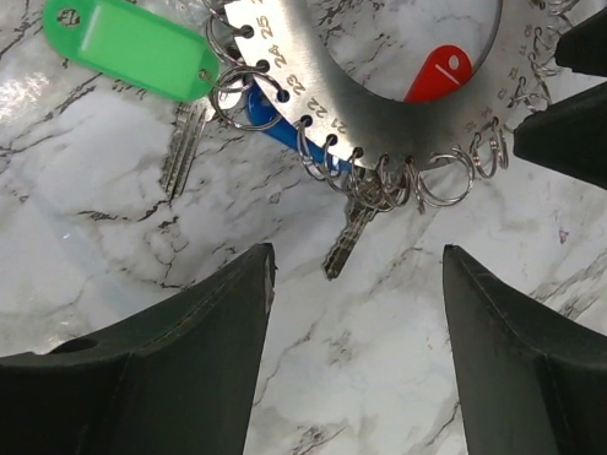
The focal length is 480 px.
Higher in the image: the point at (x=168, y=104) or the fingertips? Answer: The point at (x=168, y=104).
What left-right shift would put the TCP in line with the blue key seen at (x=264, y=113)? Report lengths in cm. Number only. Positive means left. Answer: 3.3
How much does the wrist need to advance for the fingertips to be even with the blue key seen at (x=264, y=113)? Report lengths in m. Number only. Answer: 0.048
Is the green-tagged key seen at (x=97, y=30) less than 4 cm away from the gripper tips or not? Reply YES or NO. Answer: NO.
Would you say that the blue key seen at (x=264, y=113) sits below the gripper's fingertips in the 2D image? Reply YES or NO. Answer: NO.
